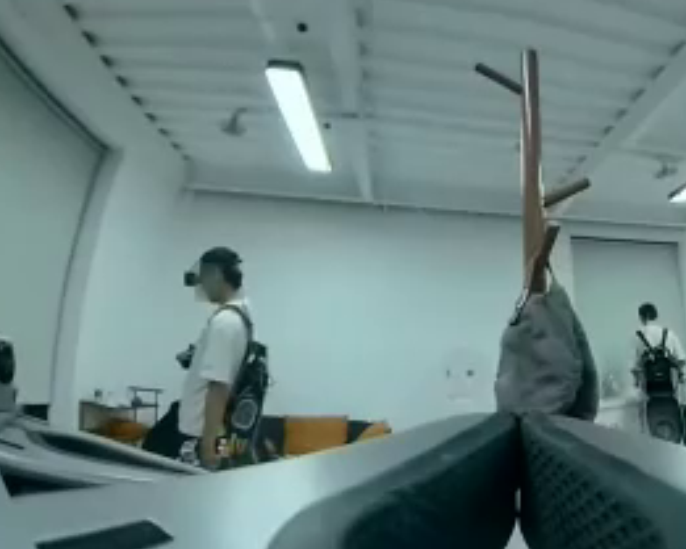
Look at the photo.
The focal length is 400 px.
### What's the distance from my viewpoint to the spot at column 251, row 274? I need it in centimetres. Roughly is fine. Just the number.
493

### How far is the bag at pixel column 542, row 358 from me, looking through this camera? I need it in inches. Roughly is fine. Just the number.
18

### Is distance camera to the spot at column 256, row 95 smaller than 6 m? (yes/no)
yes

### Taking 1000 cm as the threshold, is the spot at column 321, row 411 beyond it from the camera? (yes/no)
no

